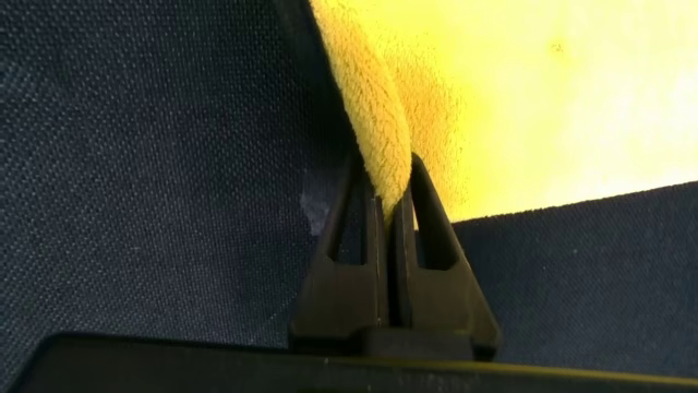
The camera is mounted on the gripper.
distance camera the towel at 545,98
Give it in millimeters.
130

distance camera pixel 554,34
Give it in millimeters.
123

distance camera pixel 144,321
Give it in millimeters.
119

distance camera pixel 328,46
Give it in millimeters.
102

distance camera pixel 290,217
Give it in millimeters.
123

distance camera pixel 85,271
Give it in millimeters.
110

